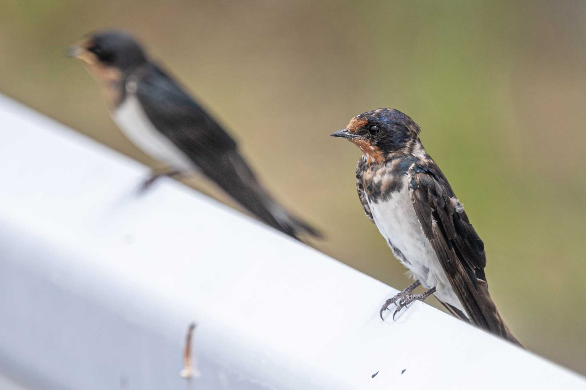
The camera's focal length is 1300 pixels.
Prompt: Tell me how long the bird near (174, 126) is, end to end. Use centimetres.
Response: 15.5 centimetres

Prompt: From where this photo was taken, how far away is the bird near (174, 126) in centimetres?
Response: 69.2 centimetres

